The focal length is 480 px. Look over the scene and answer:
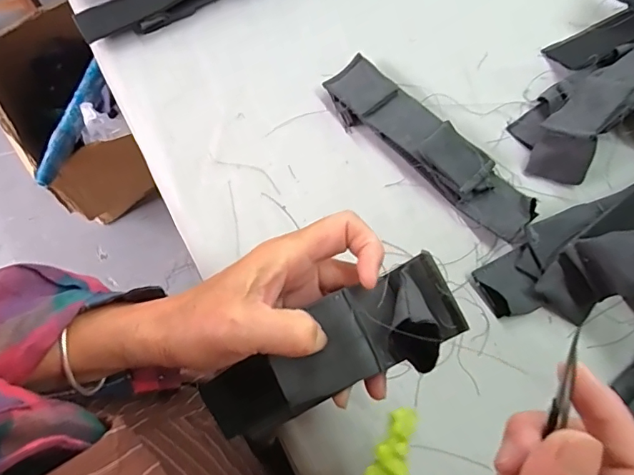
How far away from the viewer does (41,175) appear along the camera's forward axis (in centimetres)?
88.9

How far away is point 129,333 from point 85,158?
0.852m

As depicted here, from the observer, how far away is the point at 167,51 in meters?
0.443

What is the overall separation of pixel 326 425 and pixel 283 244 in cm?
14.9

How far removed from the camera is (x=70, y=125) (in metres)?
0.932

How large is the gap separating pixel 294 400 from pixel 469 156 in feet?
0.779

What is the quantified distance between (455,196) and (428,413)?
160mm

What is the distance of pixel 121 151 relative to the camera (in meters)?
0.992

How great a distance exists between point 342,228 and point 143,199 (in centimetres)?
102.7

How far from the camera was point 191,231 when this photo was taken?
0.383 m

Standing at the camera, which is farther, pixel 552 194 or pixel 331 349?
pixel 552 194

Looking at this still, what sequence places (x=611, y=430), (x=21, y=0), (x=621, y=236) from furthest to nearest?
(x=21, y=0) > (x=621, y=236) > (x=611, y=430)

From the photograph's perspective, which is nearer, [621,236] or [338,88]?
[621,236]

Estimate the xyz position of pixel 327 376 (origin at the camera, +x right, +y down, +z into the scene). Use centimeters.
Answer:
(0.6, 7.1, 24.6)

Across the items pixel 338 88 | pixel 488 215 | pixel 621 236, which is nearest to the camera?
pixel 621 236

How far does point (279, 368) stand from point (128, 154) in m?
0.873

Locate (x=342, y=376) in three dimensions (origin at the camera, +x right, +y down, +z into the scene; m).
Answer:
(0.013, 0.071, 0.245)

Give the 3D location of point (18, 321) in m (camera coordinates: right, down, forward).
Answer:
(-0.158, 0.044, 0.253)

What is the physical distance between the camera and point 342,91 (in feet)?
1.318

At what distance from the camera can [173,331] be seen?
0.238 meters

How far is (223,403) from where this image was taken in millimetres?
300

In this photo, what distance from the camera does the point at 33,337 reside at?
247mm
